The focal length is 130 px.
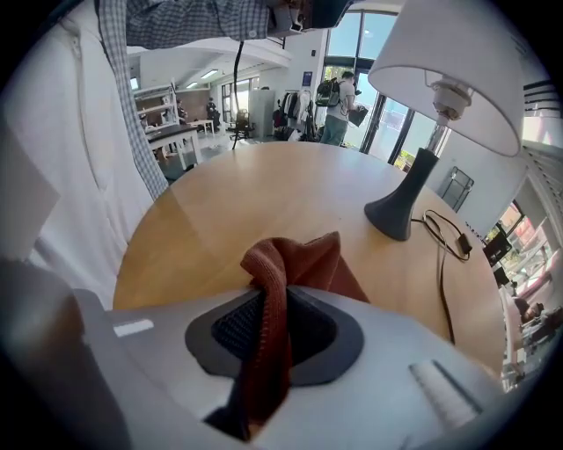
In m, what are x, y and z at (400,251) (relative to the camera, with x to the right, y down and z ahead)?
(0.168, 0.043, 0.144)

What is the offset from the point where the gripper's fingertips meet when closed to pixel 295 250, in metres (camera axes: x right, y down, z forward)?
(0.021, -0.026, 0.011)

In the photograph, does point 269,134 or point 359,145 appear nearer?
point 359,145

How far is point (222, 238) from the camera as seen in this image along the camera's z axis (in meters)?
0.139

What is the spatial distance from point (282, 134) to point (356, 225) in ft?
13.718

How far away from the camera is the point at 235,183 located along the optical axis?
0.229 metres

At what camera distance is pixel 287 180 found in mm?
250

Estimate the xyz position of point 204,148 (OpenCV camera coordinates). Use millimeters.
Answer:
(-1863, -1780, 2765)

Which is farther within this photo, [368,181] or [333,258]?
[368,181]

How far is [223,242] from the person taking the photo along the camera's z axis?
0.136m

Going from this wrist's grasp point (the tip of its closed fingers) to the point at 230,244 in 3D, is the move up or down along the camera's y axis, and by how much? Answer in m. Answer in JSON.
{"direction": "up", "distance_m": 0.028}

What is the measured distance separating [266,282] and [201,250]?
0.259 feet

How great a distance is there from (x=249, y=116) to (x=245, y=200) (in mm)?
5173

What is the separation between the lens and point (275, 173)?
0.270 m

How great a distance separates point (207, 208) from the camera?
173 millimetres

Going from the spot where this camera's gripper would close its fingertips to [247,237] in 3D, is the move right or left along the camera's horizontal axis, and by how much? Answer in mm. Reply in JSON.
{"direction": "left", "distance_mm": 29}

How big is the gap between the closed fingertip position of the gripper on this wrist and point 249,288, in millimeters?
20

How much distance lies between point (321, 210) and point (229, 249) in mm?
137

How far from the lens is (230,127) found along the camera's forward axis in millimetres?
4199

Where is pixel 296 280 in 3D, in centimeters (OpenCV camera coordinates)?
(1.5, 5.3, 11.1)

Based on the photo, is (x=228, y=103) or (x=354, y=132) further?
(x=228, y=103)

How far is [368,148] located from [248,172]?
12.685 ft

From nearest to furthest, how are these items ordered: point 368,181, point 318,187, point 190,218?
point 190,218, point 318,187, point 368,181

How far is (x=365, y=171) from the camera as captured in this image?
356 millimetres

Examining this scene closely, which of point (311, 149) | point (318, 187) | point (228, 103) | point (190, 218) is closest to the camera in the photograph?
point (190, 218)

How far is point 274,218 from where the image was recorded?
0.170 metres

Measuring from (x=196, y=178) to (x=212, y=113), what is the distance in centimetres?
554.3
